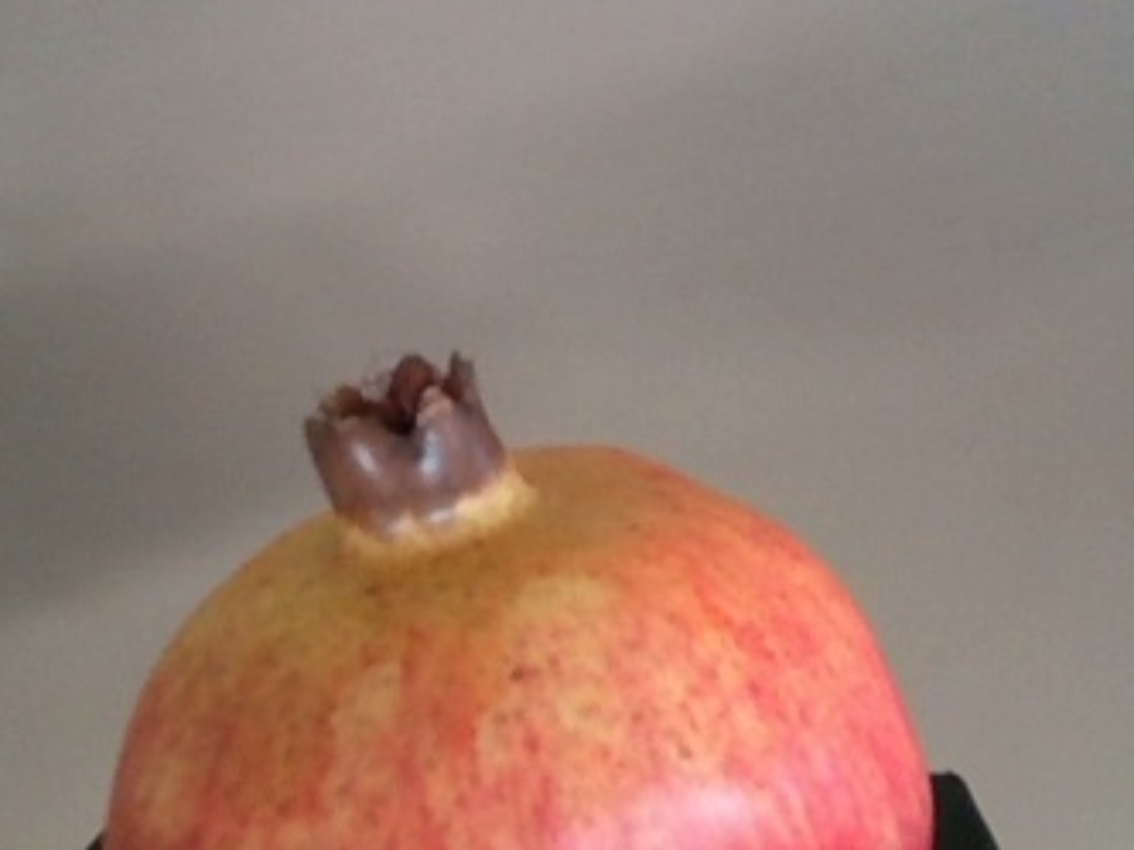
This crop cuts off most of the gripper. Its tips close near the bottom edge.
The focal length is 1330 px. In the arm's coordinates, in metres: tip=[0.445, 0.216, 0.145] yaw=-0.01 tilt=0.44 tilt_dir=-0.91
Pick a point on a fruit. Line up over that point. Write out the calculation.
Fruit: at (520, 827)
Going straight down, the gripper lands at: (387, 307)
Offset right in the picture ≈ -0.011 m (measured in the arm's xy plane; from this camera angle, the point appears right of the landing spot)
Offset up in the picture ≈ 0.046 m (measured in the arm's xy plane; from this camera angle, the point appears below the landing spot)
Picture right, in the arm's axes = (cos(yaw), sin(yaw)) = (cos(-0.01), sin(-0.01)) = (1.000, -0.010)
Picture up, in the arm's axes = (-sin(yaw), cos(yaw)) = (0.010, 1.000)
Move = offset right × picture right + offset up × picture up = -0.011 × (1.000, -0.010) + 0.046 × (0.010, 1.000) = (-0.011, 0.046) m
Goal = tip + move = (0.445, 0.216) + (-0.011, 0.046) = (0.434, 0.262) m
Distance to move = √((-0.011)² + 0.046²) = 0.047 m
Already lined up (within 0.02 m)? 0.047 ≥ 0.02, so no
